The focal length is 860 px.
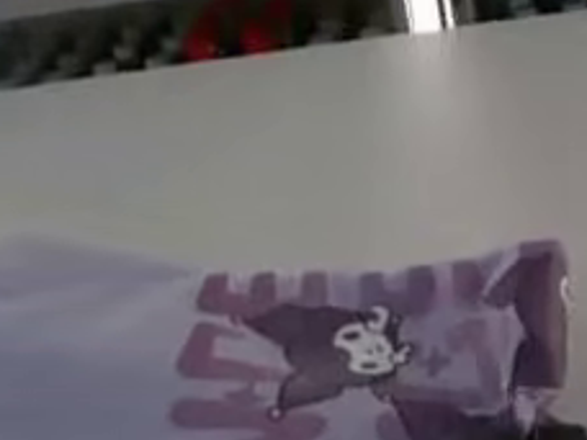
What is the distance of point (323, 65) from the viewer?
1.608 ft

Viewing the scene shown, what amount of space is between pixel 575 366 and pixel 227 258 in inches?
6.03

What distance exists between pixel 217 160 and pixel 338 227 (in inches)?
3.76

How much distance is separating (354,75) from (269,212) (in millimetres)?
126

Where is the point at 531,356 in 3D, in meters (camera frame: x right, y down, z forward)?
(0.069, 0.040, 0.242)

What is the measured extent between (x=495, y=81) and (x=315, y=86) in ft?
0.32

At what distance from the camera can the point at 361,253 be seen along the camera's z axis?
333mm

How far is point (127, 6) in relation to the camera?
1351mm

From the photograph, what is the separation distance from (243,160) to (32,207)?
98mm

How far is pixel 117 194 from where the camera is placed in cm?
42.3

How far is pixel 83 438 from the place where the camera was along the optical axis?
0.934 feet

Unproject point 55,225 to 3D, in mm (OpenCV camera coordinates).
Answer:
(-101, 3, 414)

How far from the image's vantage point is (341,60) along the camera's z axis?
1.612 ft

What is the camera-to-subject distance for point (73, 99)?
0.53 meters

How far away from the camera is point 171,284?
32.6 cm

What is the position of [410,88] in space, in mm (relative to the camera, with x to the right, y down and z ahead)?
(60, -67, 440)

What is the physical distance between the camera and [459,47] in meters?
0.47
